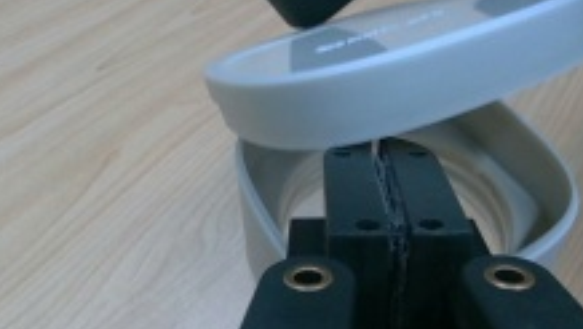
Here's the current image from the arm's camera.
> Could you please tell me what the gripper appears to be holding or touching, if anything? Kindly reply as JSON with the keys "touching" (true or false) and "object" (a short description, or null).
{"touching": true, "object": "grey-white lid"}
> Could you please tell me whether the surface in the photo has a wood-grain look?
Yes, it does.
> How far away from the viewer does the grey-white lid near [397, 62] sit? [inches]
4.1
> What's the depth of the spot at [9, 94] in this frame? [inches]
13.2
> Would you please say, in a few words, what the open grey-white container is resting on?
A light wooden surface.
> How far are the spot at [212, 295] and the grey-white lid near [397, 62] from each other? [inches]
6.3
